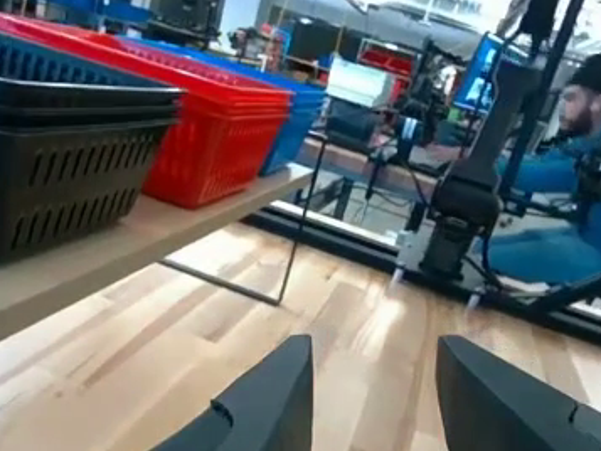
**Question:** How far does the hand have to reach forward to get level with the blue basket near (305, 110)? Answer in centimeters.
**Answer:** About 34.8 centimeters.

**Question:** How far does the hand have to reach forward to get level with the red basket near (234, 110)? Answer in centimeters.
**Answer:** About 21.6 centimeters.

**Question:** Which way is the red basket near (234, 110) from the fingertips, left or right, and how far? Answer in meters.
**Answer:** Left 0.066 meters.

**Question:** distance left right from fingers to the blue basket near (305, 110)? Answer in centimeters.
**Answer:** Left 3.4 centimeters.

